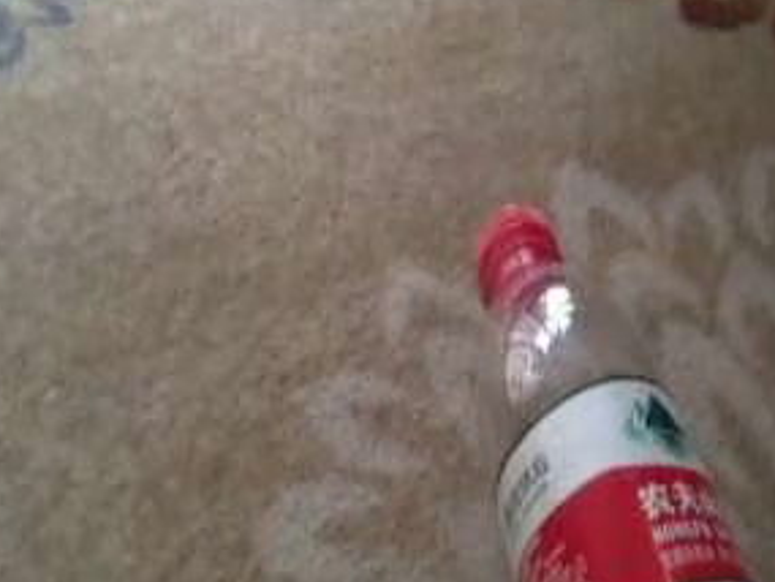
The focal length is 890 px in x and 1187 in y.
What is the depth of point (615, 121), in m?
0.443
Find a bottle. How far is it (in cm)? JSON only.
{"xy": [618, 542], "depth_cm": 22.3}
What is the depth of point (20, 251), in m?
0.382
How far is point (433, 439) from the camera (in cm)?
32.9
